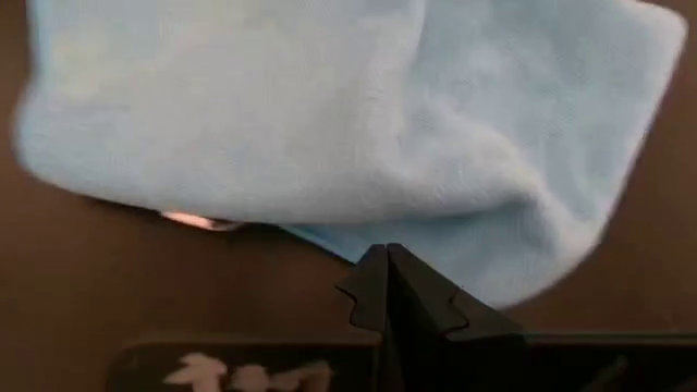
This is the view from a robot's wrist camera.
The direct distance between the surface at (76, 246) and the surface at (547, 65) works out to 213 mm.
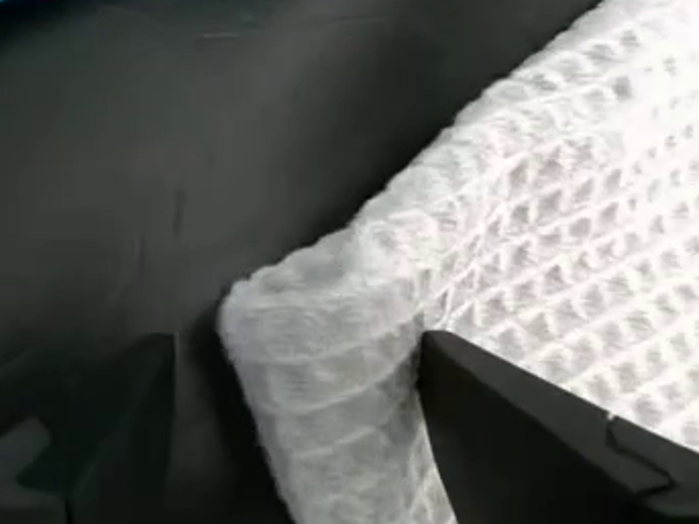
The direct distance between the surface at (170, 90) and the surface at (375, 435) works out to 69 mm.
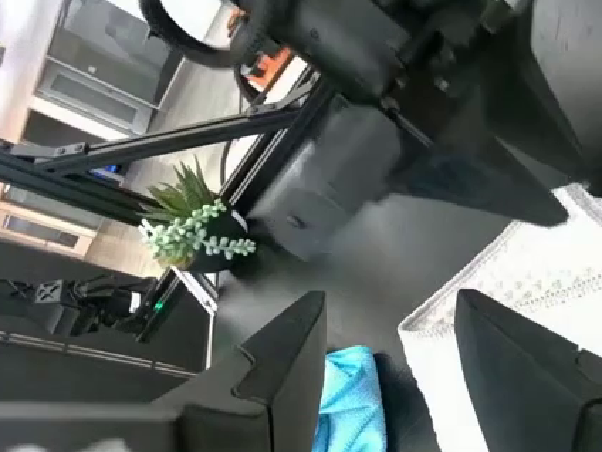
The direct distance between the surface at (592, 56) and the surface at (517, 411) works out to 233 mm.
